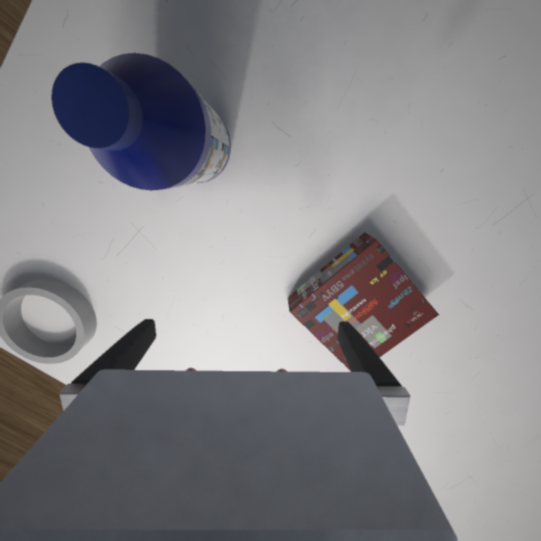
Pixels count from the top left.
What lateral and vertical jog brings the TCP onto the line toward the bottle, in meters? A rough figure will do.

0.04 meters left; 0.11 meters up

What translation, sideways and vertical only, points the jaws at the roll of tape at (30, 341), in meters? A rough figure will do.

0.26 meters left; 0.09 meters down

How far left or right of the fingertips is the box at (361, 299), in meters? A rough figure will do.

0.11 meters right

